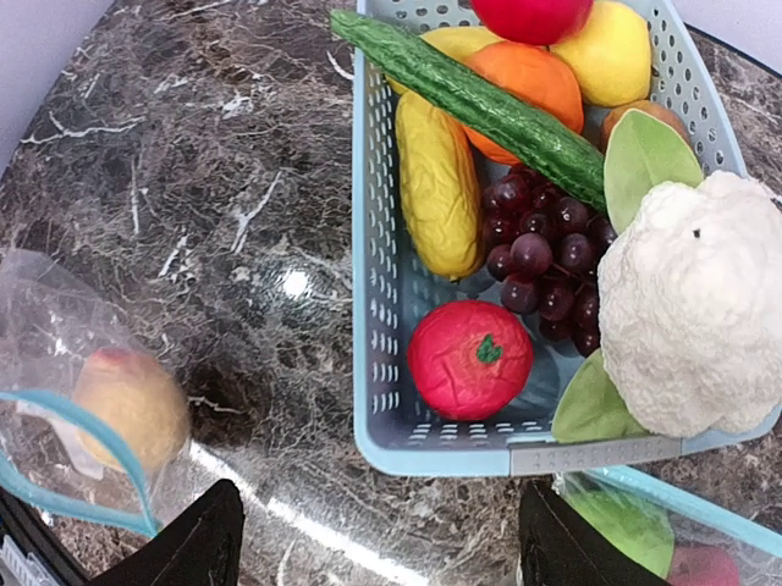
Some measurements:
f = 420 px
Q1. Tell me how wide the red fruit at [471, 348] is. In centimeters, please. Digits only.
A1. 5.6

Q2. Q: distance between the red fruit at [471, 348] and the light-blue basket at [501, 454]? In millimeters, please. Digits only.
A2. 49

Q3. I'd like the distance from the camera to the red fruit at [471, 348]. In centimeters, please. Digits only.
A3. 18.2

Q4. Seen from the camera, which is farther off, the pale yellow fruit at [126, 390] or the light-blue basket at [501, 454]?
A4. pale yellow fruit

